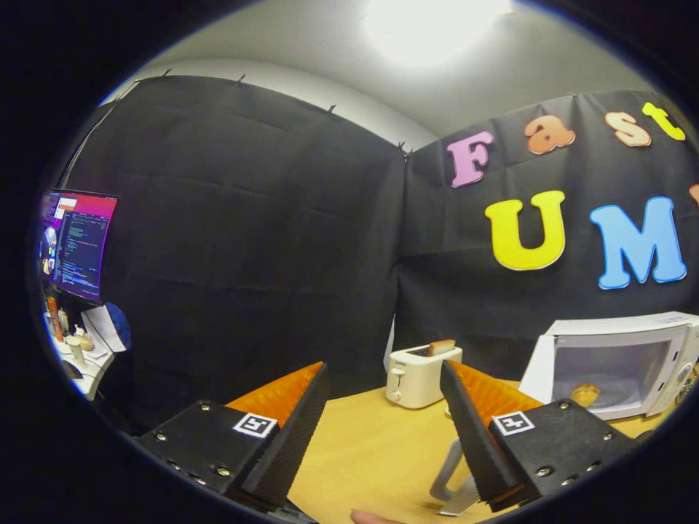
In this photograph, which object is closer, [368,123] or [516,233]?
[516,233]

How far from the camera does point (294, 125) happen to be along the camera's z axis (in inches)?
33.89

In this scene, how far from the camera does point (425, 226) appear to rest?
3.447 ft

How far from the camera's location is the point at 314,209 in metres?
0.897

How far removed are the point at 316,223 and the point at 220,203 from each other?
14.74 inches

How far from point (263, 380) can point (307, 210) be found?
72.3cm

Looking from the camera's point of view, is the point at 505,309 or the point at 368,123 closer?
the point at 505,309

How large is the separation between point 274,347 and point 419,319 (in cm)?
60.4

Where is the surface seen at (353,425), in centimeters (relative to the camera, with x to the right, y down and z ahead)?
(-0.9, 41.4, 41.1)

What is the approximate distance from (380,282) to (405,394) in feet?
2.050

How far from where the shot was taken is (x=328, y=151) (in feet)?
3.145

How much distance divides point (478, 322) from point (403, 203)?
78.4 cm

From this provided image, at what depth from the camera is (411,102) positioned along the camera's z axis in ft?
5.744

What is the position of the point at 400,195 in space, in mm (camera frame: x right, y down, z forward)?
(259, -409, 1200)

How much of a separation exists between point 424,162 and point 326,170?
1.901 ft

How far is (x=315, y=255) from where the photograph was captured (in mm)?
881

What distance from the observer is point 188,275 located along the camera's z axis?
61.0 cm

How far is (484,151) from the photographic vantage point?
852mm

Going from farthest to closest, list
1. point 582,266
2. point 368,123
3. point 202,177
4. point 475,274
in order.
1. point 368,123
2. point 475,274
3. point 202,177
4. point 582,266

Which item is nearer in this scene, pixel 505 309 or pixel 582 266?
pixel 582 266

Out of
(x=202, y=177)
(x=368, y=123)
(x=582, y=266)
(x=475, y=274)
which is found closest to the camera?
(x=582, y=266)

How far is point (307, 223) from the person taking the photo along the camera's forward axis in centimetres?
87.6

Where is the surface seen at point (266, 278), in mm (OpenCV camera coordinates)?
(-278, 60, 764)
